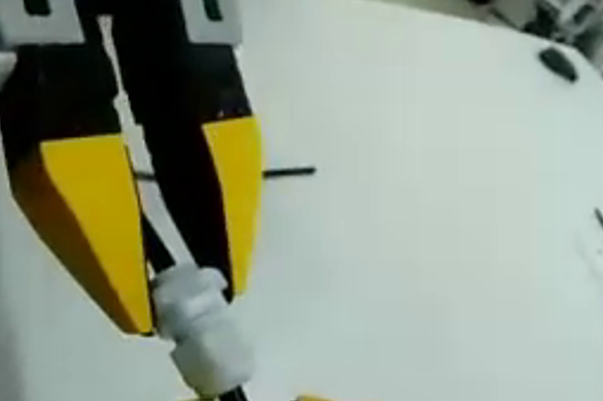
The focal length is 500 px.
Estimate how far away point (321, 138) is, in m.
0.46
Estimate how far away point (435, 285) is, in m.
0.38
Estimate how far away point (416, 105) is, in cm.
55.5
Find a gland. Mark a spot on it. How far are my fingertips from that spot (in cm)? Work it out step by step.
Where the fingertips would meet: pixel (250, 388), depth ≈ 12.5 cm
Gland: pixel (198, 328), depth ≈ 11.1 cm
Ahead = object depth - fingertip depth = 11.1 - 12.5 = -1.4 cm
Right of the fingertips ≈ -1.3 cm
Down from the fingertips ≈ -2.3 cm
Straight-line distance = √(ahead² + right² + down²) = √((-1.4)² + (-1.3)² + (-2.3)²) = 3.0 cm
